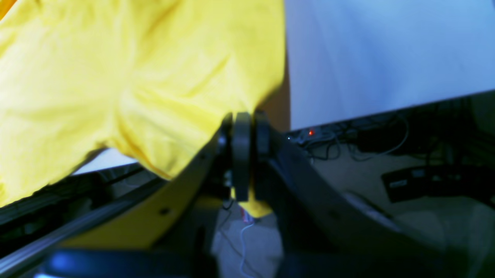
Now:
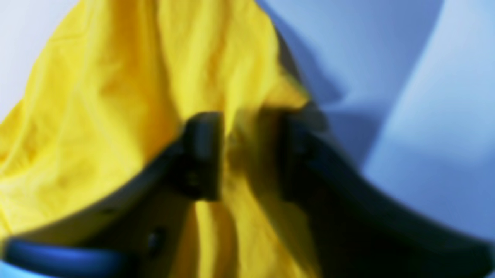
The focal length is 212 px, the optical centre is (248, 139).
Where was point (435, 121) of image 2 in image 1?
out of view
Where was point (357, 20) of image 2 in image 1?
out of view
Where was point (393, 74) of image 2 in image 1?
out of view
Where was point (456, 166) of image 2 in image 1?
out of view
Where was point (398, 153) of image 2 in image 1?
out of view
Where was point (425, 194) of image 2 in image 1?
out of view
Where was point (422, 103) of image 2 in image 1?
out of view
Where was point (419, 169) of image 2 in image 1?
out of view
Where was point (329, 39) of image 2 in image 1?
out of view
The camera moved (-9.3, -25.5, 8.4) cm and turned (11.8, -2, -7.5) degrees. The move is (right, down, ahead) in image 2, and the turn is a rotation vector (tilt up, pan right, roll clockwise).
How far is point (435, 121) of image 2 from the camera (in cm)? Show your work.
In image 1: out of view, so can't triangulate
Estimated depth ≈ 9.9 cm
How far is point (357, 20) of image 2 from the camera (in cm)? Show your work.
In image 1: out of view, so can't triangulate
Estimated depth ≈ 10.8 cm
